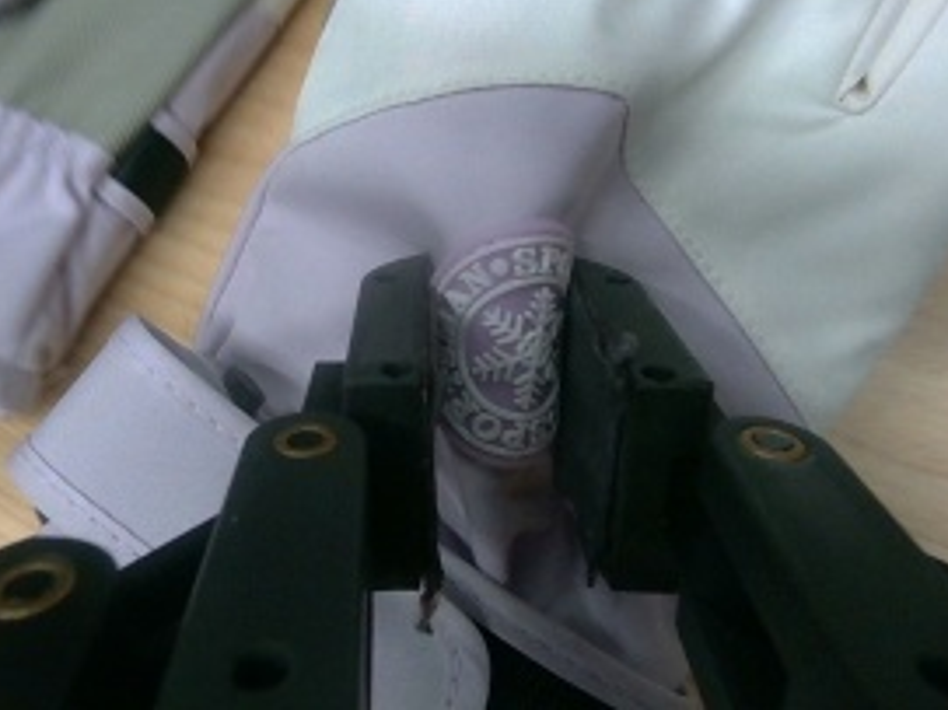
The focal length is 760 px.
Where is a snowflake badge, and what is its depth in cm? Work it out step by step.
Location: (498, 295)
Edges: (486, 457), (508, 238)
Apparent size = sqrt((508 - 486)^2 + (457 - 238)^2) = 220 px
Real size: about 2.8 cm
Distance = focal length * real size / apparent size = 760 * 2.8 / 220 = 9.7 cm
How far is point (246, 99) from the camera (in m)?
0.20
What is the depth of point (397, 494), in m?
0.07
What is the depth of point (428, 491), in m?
0.08
